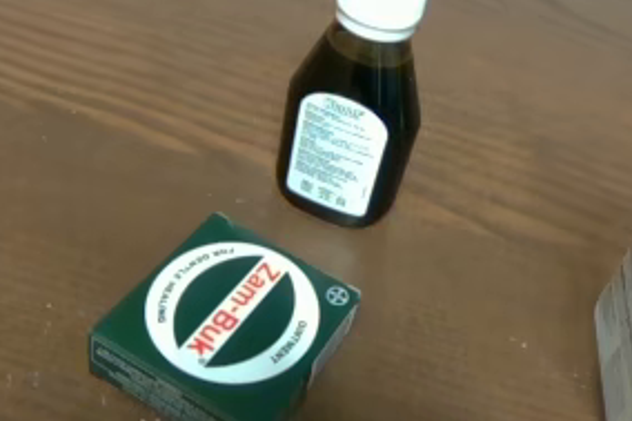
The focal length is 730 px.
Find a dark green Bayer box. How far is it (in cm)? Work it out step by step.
Location: (214, 339)
Edge pixels: (167, 417), (270, 246)
Apparent span = √((270 − 167)² + (417 − 246)²) = 200 px
Real span ≈ 6.5 cm
Distance = focal length × real span / apparent span = 730 × 6.5 / 200 = 23.7 cm
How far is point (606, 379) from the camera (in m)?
0.277
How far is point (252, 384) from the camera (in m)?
0.224
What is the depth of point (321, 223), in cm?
30.7
